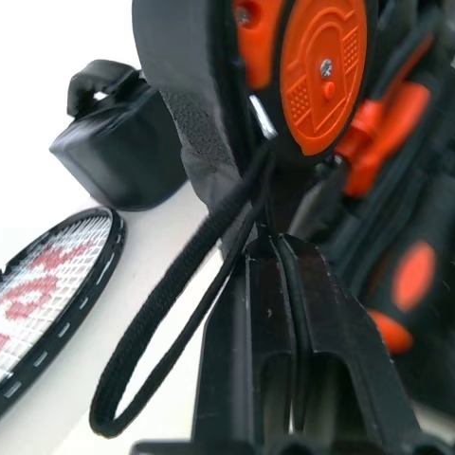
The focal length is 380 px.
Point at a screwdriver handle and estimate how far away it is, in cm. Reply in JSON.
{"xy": [404, 291], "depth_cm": 14.8}
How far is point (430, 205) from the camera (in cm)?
16.9
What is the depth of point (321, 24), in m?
0.085
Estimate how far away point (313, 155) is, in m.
0.110
